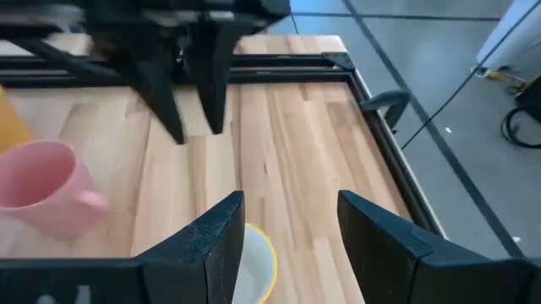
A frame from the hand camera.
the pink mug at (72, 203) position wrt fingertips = left by 221 mm, down by 96 mm and forward by 157 mm
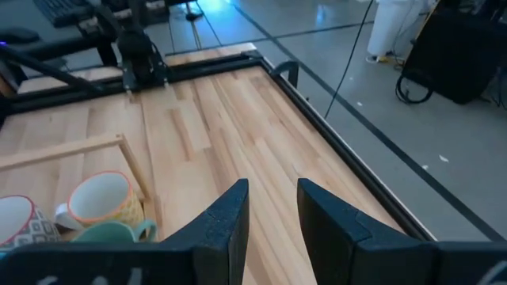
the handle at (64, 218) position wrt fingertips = left by 279 mm, down by 172 mm and forward by 208 mm
